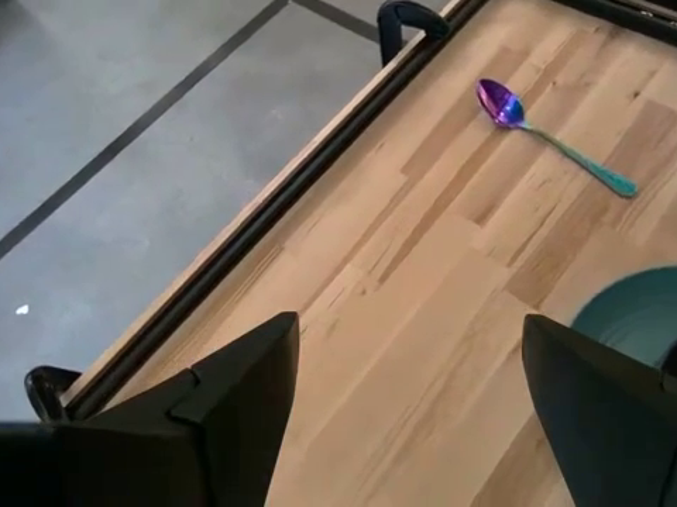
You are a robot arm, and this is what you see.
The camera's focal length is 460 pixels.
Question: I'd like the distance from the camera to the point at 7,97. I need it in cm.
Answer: 216.9 cm.

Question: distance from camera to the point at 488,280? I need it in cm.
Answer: 42.8 cm.

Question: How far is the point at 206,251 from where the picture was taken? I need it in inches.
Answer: Roughly 19.4 in from the viewpoint.

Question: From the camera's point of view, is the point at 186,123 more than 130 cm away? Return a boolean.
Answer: True

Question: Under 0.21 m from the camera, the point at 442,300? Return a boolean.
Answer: False

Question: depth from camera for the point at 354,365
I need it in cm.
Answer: 42.3 cm or so.

